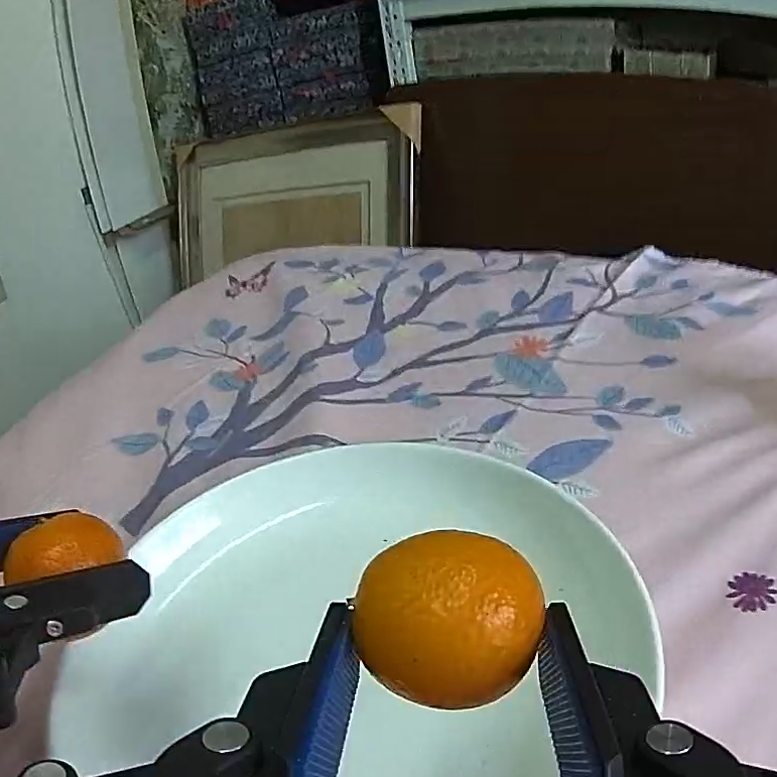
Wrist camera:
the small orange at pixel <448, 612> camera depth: 105 mm.
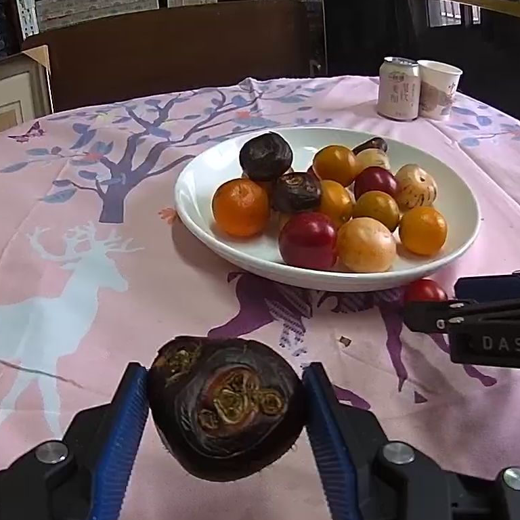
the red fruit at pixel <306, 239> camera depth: 263 mm.
